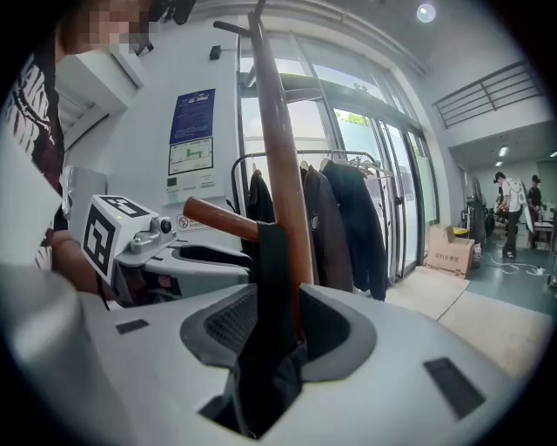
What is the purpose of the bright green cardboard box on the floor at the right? The box is brown, not green.
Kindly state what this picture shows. The picture shows a wide-angle view from a gripper facing a wooden stand with a dark item hanging on it, inside a bright room with large windows.
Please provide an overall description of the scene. A brown wooden stand with projecting pegs rises in front of the gripper, and a dark strap-like item hangs from one of its pegs. Behind it are a rack of dark garments, tall glass windows and doors, and a white wall with a blue poster. People are visible at the left edge and in the background on the right, where a cardboard box rests on the floor.
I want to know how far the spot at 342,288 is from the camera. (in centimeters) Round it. 52
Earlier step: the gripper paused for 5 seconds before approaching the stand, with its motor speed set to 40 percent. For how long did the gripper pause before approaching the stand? The gripper paused for 5 seconds.
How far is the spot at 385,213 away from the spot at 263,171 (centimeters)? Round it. 93
